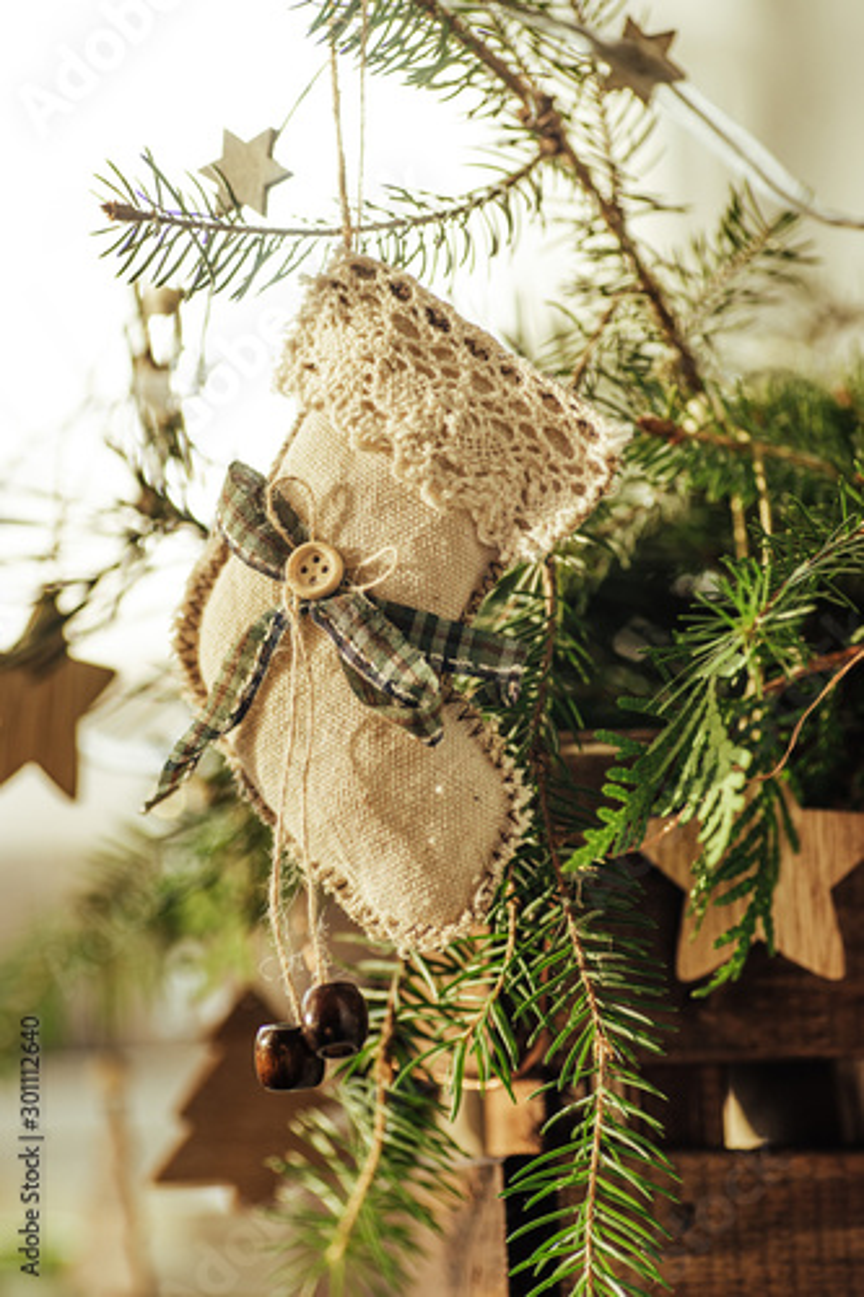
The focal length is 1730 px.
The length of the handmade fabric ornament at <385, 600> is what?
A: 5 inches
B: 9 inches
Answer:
A
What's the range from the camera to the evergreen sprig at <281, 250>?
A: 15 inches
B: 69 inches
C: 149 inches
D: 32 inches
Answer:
A
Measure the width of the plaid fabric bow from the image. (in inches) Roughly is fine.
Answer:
2 inches.
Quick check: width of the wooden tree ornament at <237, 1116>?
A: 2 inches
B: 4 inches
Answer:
A
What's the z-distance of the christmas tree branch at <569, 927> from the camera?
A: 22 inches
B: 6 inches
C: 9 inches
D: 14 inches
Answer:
D
